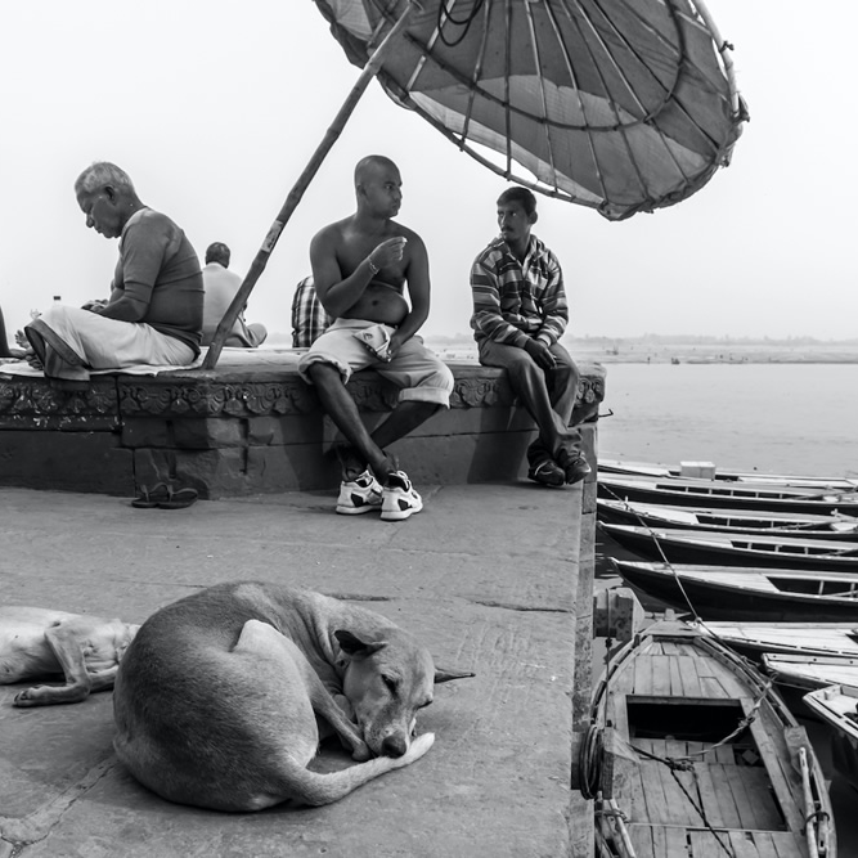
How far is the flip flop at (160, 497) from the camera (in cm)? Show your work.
Opposite edges: (137, 494), (198, 497)
Physical size ≈ 32.4 cm
Size in pixels = √((198 - 137)² + (497 - 494)²) = 61 px
Focal length ≈ 910 px
Depth = focal length · physical size / size in pixels = 910 · 32.4 / 61 = 483.3 cm
